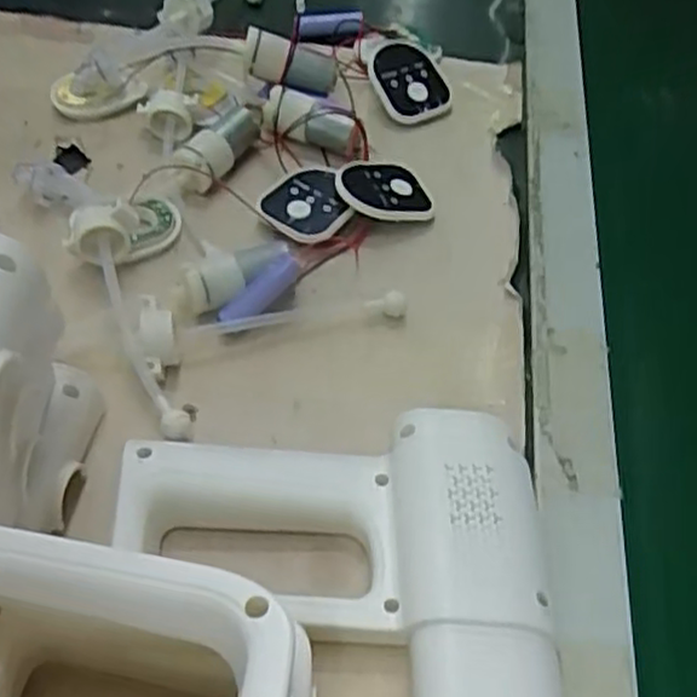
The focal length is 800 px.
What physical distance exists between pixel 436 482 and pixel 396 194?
0.198 m

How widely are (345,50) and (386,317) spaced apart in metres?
0.231

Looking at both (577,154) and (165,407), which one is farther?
(577,154)

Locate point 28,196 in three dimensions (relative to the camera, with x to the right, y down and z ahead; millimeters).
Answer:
(-177, -83, 461)

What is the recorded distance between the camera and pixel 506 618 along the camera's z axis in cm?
30.9

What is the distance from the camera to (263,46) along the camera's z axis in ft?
1.652

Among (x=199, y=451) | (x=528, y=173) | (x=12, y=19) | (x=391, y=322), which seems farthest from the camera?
(x=12, y=19)

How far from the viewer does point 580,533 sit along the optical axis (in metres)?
0.351

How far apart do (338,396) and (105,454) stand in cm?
11.3

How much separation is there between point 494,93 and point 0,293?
375 millimetres

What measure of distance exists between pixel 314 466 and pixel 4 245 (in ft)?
0.496

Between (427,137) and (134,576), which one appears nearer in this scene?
(134,576)

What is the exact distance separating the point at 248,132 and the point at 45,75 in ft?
0.499

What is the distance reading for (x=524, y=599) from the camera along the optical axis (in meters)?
0.316

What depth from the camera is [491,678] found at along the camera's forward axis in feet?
0.986

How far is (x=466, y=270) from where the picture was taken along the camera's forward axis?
45.3 centimetres

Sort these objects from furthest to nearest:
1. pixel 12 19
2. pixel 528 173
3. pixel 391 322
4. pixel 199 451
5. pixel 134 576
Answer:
pixel 12 19 > pixel 528 173 > pixel 391 322 > pixel 199 451 > pixel 134 576

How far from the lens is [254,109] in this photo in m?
0.504

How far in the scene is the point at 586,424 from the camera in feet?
1.237

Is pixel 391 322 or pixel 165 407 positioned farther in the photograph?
pixel 391 322

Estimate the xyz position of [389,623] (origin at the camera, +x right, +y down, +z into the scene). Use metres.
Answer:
(0.016, 0.109, 0.307)

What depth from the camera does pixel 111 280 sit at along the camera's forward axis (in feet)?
1.371

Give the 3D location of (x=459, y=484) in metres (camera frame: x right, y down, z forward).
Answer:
(0.047, 0.057, 0.330)
